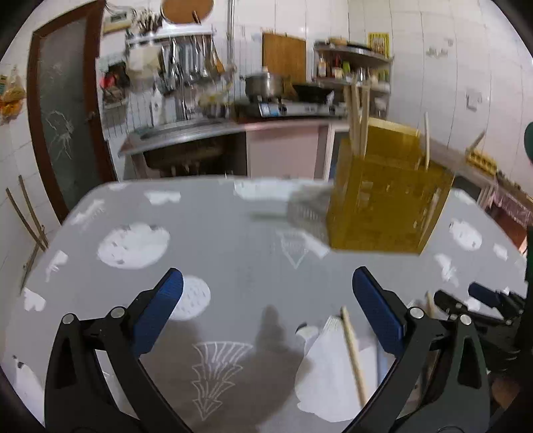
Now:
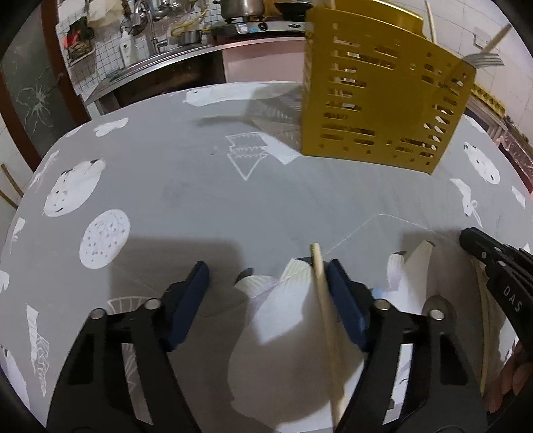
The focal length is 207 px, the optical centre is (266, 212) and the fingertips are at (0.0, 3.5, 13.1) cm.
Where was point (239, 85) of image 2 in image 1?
[278, 184]
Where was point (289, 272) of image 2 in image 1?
[328, 324]
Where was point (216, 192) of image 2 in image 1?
[277, 275]
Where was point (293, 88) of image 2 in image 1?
[320, 192]
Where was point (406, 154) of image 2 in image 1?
[401, 244]
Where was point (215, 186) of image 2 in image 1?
[276, 271]
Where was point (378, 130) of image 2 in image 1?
[383, 231]
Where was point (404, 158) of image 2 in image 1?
[399, 246]
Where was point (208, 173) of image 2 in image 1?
[269, 261]
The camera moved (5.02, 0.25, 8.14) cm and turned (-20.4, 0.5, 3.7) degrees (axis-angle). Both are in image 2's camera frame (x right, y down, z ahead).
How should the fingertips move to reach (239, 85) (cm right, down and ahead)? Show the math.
In image 1: (278, 184)
Lens distortion: too large to triangulate
Depth by eye ~ 26.6 cm
Right of the camera ~ -4.0 cm
Down from the camera ~ -19.1 cm
From the fingertips = (right, down, depth) - fingertips = (-4.0, -19.1, 26.6) - (0.0, 3.5, 13.1) = (-4.0, -22.6, 13.5) cm
Between the fingers? no
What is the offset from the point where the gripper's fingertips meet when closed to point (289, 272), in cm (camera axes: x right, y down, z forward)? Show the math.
In image 1: (328, 324)
Lens distortion: too large to triangulate
Depth by eye ~ 11.9 cm
Right of the camera ~ 1.4 cm
Down from the camera ~ 3.6 cm
From the fingertips = (right, down, depth) - fingertips = (1.4, 3.6, 11.9) - (0.0, 3.5, 13.1) = (1.4, 0.1, -1.2) cm
Between the fingers? yes
